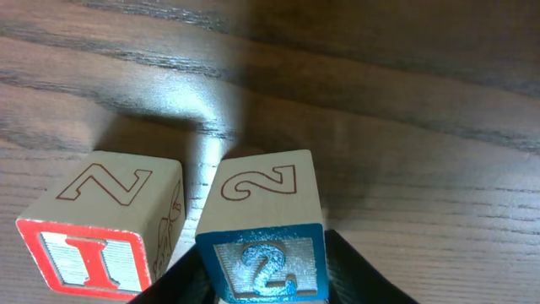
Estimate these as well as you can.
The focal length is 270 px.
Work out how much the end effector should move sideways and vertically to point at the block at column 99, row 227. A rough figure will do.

left 39mm, up 28mm

